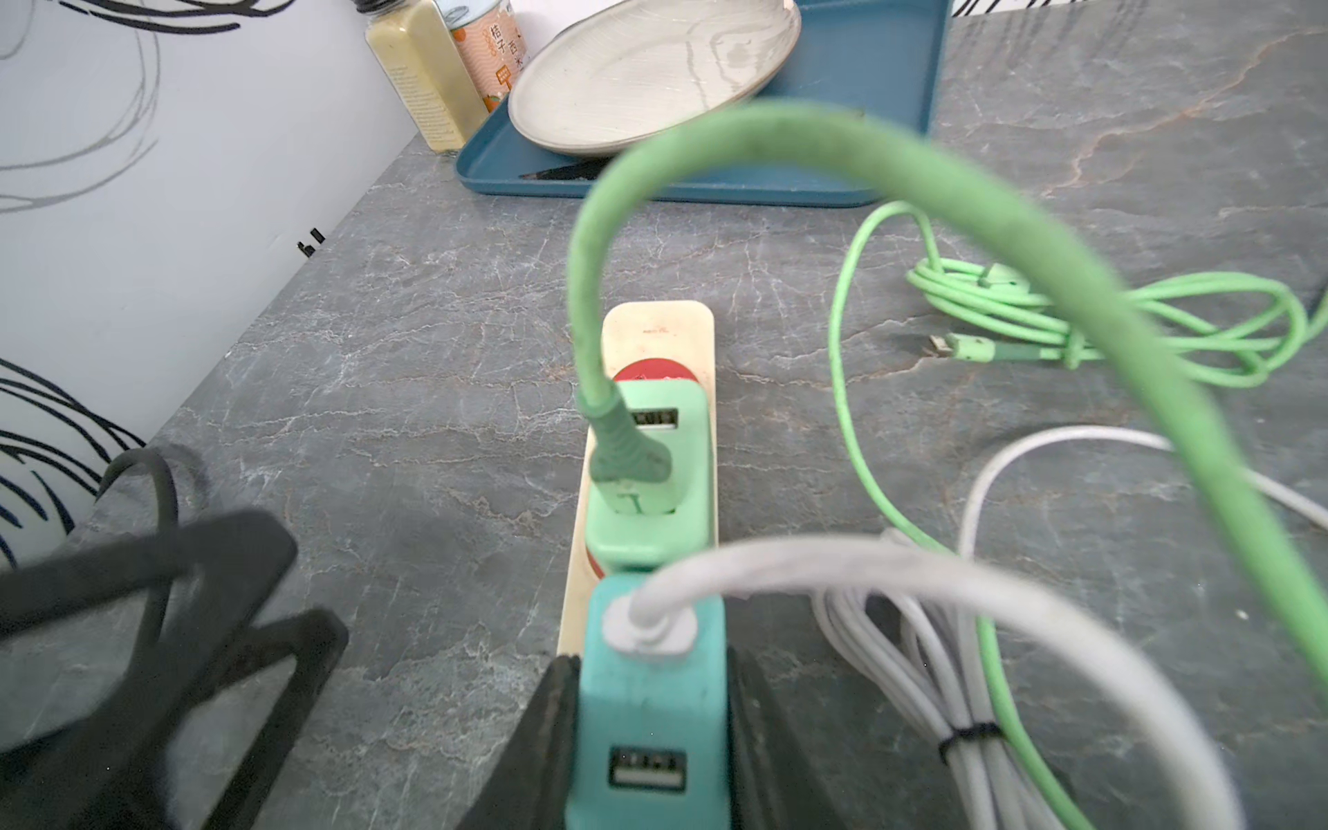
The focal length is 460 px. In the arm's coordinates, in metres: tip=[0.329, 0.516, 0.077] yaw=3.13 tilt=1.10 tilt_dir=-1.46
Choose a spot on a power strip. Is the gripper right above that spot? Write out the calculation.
Power strip: at (658, 324)
Spot straight below the gripper: (653, 679)
Gap right in the picture ≈ -0.004 m
Gap up in the picture ≈ 0.121 m
Picture right, in the arm's axes = (cos(yaw), sin(yaw)) = (cos(3.13), sin(3.13)) = (-1.000, 0.012)
Picture up, in the arm's axes = (-sin(yaw), cos(yaw)) = (-0.012, -1.000)
Move = gap right × picture right + gap up × picture up = -0.004 × (-1.000, 0.012) + 0.121 × (-0.012, -1.000) = (0.003, -0.121) m
New position = tip + move = (0.329, 0.516) + (0.003, -0.121) = (0.332, 0.395) m
Length of the move = √(0.003² + (-0.121)²) = 0.121 m
Lined up (within 0.02 m)? 0.121 ≥ 0.02, so no
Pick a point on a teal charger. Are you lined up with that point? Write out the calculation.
Teal charger: at (647, 718)
Spot straight below the gripper: (653, 679)
Gap right in the picture ≈ 0.003 m
Gap up in the picture ≈ -0.008 m
Picture right, in the arm's axes = (cos(yaw), sin(yaw)) = (cos(3.13), sin(3.13)) = (-1.000, 0.012)
Picture up, in the arm's axes = (-sin(yaw), cos(yaw)) = (-0.012, -1.000)
Move = gap right × picture right + gap up × picture up = 0.003 × (-1.000, 0.012) + (-0.008) × (-0.012, -1.000) = (-0.003, 0.008) m
New position = tip + move = (0.329, 0.516) + (-0.003, 0.008) = (0.326, 0.524) m
Length of the move = √((-0.003)² + 0.008²) = 0.009 m
Lined up (within 0.02 m)? 0.009 < 0.02, so yes
